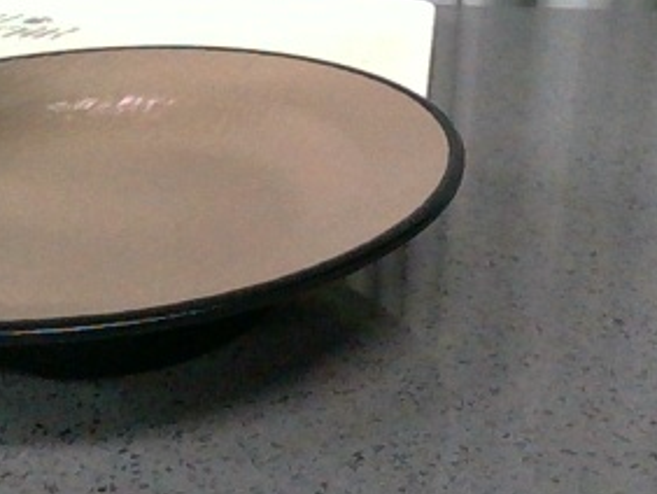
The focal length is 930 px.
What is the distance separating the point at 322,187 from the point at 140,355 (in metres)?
0.09

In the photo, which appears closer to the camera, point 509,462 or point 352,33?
point 509,462

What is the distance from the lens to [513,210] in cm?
36.6

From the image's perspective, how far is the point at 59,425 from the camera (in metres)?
0.24

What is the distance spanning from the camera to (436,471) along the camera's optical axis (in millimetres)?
220

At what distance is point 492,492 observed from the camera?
213mm

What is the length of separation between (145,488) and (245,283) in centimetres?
5.4

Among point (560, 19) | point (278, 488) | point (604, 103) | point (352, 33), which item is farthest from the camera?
point (560, 19)

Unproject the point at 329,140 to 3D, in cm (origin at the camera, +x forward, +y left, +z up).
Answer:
(32.9, -0.1, 3.7)

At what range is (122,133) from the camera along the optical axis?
0.36 metres

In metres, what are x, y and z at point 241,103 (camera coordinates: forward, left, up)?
(0.360, 0.033, 0.054)

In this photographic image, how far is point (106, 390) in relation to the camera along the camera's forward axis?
0.25 m

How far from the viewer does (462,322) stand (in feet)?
0.94

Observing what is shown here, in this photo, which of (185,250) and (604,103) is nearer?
(185,250)

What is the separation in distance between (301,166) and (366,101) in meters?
0.04

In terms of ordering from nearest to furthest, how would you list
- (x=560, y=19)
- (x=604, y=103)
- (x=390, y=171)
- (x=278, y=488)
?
(x=278, y=488)
(x=390, y=171)
(x=604, y=103)
(x=560, y=19)

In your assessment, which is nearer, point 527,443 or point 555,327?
point 527,443

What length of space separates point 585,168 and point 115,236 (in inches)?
8.27

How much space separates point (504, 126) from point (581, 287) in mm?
167

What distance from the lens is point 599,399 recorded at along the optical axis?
24.8 centimetres

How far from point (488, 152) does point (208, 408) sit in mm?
227

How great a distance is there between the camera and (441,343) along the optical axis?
0.28 m

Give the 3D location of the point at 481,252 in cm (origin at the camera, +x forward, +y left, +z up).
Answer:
(33.1, -5.5, -0.2)
